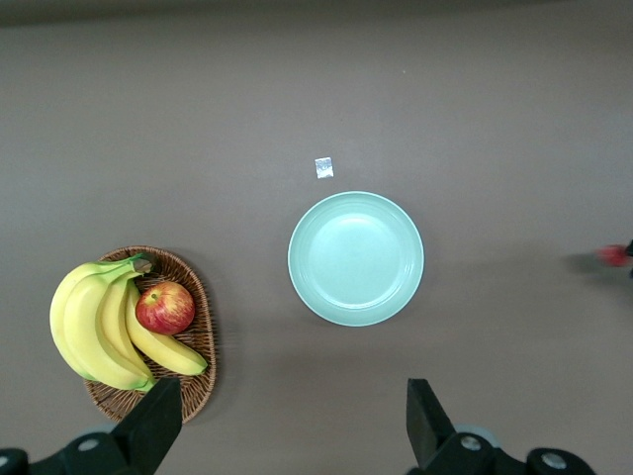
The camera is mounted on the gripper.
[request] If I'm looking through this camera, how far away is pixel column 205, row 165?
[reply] 585 millimeters.
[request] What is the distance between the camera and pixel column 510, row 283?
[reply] 576 millimeters.
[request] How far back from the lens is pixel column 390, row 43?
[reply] 569 millimeters.
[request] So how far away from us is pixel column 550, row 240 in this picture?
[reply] 572 millimeters.
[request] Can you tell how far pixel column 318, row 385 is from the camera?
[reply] 591 millimeters.
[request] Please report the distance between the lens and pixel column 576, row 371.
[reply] 577 millimeters.
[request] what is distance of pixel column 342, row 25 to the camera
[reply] 570 millimeters.
